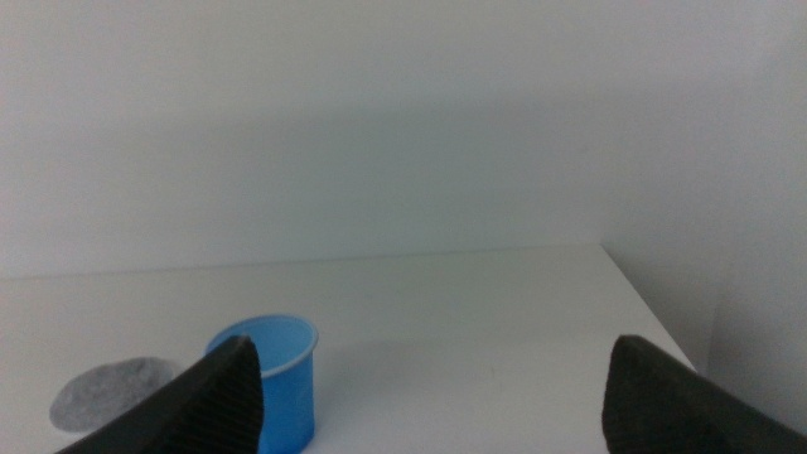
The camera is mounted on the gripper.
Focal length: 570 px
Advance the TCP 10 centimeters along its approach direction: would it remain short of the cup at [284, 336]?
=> Yes
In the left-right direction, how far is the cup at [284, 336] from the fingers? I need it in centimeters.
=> Left 8.6 centimeters
